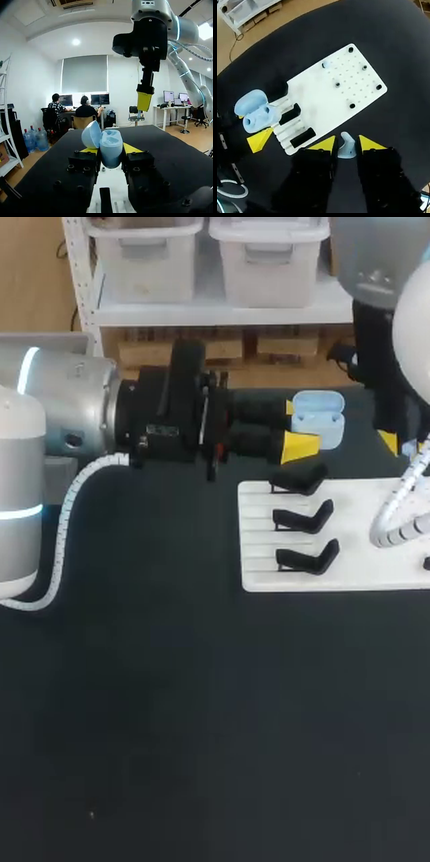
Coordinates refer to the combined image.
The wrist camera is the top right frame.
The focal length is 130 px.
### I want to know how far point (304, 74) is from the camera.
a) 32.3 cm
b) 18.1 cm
a

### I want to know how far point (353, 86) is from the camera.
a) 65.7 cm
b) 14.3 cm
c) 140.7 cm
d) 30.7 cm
d

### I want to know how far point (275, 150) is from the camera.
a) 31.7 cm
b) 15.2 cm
a

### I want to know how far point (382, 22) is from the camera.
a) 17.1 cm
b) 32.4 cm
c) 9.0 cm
b

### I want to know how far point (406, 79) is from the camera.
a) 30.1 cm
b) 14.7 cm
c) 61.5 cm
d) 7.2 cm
a

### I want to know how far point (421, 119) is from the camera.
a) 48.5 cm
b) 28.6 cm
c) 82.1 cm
b

